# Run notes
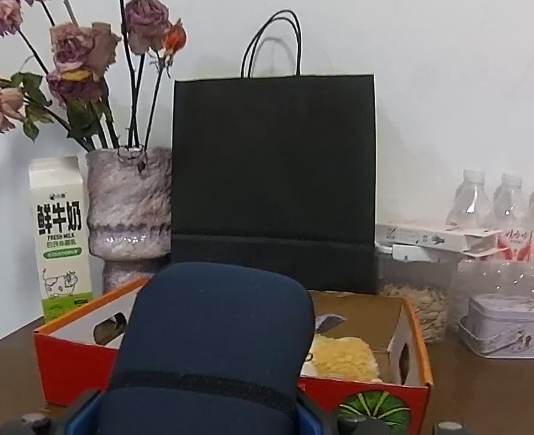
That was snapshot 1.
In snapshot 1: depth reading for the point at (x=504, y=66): 22.9 in
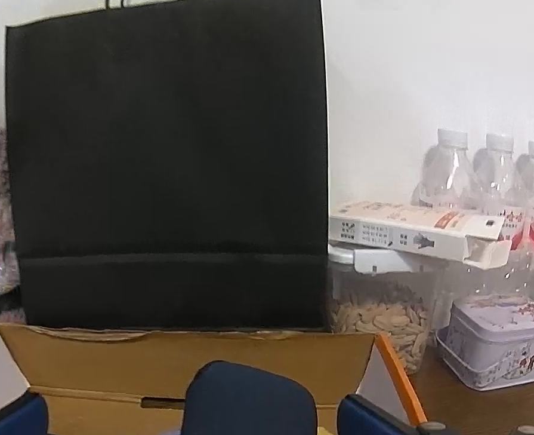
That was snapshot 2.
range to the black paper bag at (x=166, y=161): 12.7 in
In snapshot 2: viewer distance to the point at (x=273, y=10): 11.7 in
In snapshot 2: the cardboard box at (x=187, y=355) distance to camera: 13.0 in
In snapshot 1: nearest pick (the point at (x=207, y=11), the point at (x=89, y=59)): the point at (x=89, y=59)
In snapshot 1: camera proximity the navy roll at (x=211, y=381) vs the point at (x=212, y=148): the navy roll at (x=211, y=381)
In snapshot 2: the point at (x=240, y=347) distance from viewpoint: 12.9 in
